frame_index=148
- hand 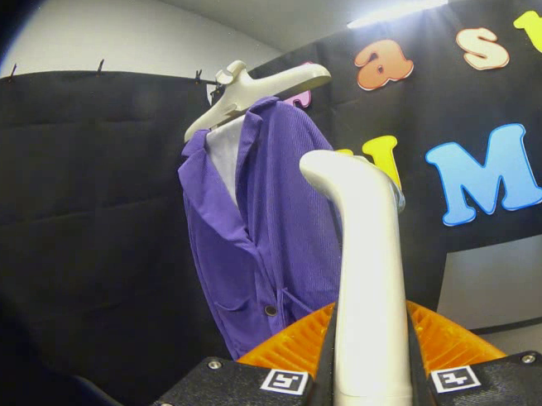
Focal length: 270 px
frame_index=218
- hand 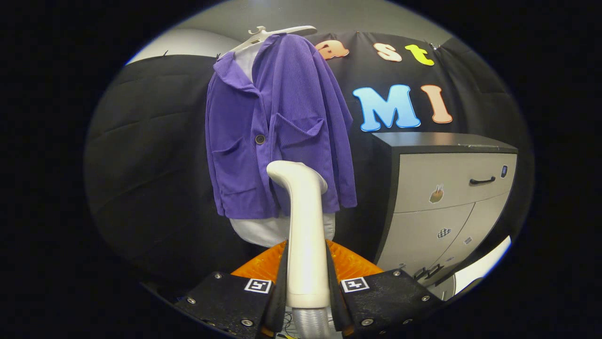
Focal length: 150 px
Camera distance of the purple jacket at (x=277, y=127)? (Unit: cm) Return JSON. {"value_cm": 28.4}
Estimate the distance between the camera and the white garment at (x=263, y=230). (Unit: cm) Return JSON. {"value_cm": 38.6}
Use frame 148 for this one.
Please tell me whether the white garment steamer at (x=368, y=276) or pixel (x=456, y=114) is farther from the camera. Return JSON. {"value": "pixel (x=456, y=114)"}
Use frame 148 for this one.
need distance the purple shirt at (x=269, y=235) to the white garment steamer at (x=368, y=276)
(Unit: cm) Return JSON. {"value_cm": 31.2}
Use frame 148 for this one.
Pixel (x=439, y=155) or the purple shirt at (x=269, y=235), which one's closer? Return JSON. {"value": "purple shirt at (x=269, y=235)"}
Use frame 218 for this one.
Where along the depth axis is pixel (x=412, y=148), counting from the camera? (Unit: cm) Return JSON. {"value_cm": 22.6}
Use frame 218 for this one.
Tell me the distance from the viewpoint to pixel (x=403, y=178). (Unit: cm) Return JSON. {"value_cm": 25.4}
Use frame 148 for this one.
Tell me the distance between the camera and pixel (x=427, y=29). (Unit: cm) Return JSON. {"value_cm": 71.4}
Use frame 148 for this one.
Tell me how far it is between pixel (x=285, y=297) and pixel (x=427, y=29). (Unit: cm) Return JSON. {"value_cm": 112.8}
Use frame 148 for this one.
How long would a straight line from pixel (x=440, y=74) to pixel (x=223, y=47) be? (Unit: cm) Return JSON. {"value_cm": 230.8}
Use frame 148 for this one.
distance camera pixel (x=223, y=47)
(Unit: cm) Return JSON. {"value_cm": 229.4}
